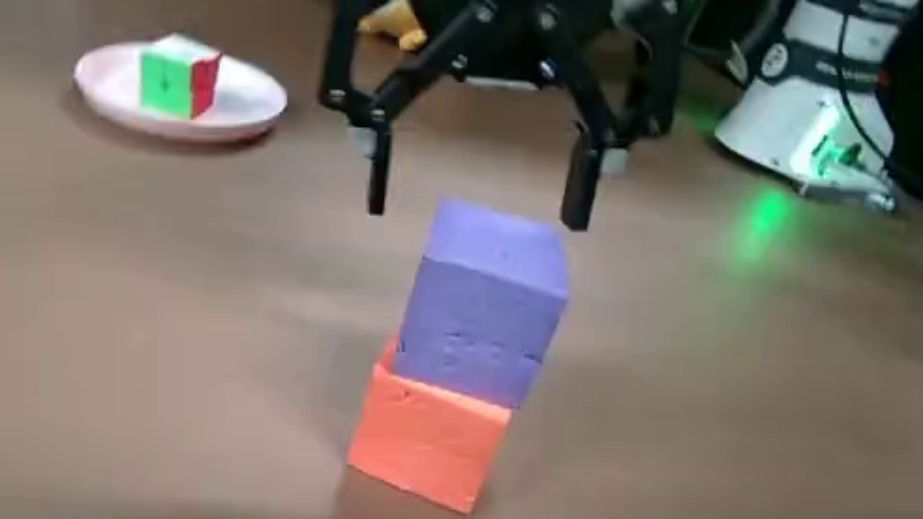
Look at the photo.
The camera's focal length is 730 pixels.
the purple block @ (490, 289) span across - 5.8 cm
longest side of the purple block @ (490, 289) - 8.2 cm
